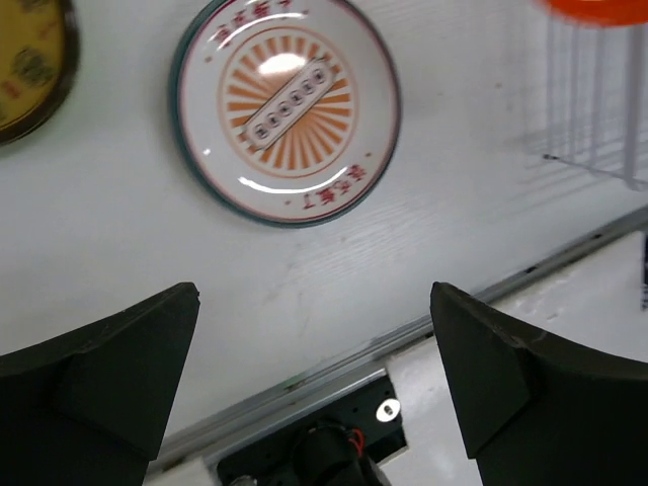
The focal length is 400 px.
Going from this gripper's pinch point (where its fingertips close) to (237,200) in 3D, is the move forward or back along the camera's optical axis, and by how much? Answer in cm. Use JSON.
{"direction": "forward", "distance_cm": 15.6}

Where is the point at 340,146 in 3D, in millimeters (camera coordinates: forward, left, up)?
(337, -12, 87)

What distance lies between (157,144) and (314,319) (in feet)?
0.674

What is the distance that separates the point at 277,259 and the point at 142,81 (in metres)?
0.173

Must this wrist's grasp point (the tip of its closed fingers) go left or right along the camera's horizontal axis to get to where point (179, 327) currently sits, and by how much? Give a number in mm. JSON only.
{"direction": "left", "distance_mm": 44}

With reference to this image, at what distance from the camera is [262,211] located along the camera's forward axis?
1.030ft

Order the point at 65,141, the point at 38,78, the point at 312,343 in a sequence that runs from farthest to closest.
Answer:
the point at 312,343 → the point at 65,141 → the point at 38,78

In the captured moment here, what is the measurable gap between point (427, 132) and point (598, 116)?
0.772 ft

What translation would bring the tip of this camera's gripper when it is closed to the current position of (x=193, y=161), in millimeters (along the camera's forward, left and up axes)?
(137, 91, 79)

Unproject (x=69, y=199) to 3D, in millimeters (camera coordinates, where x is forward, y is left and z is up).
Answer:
(283, 186, 35)

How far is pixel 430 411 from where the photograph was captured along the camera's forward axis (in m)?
0.469

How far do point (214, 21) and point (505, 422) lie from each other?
29.5 centimetres

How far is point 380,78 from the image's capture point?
1.077 ft

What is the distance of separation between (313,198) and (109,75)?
0.172 metres

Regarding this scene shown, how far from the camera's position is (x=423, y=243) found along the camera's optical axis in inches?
16.03

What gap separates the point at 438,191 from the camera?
1.304 ft

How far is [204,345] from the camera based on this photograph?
348 millimetres

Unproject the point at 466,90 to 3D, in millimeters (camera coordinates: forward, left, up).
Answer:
(379, -134, 152)

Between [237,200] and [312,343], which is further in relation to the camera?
[312,343]

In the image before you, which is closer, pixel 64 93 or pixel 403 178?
pixel 64 93

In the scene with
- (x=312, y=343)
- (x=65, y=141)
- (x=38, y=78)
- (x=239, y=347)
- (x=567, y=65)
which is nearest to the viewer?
(x=38, y=78)

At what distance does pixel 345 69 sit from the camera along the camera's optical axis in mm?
323

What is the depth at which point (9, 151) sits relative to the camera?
26.3 centimetres

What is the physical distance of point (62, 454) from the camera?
0.076m

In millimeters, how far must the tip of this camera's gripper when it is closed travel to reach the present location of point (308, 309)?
232

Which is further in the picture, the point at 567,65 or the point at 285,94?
the point at 567,65

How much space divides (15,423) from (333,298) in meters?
0.325
